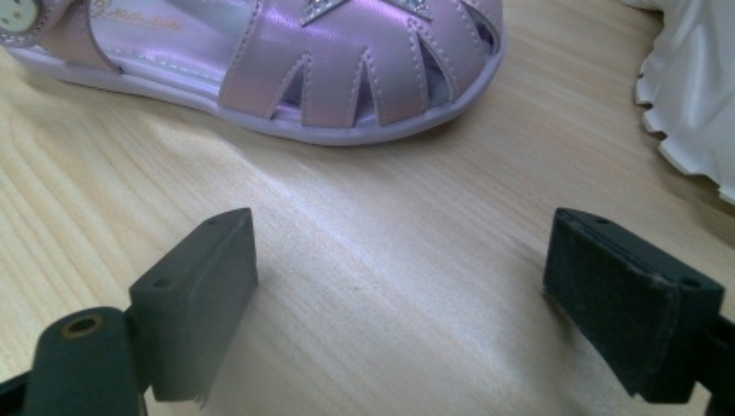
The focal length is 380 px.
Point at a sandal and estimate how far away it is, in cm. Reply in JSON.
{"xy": [318, 71], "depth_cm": 10.4}
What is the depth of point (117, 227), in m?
0.112
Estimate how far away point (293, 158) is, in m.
0.124
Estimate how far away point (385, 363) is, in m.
0.093
